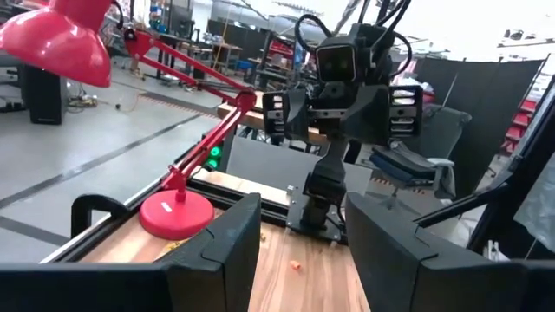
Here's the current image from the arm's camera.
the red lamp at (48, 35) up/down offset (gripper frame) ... Up 7.9 cm.
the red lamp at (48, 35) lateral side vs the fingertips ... Left.
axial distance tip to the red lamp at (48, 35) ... 25.5 cm.
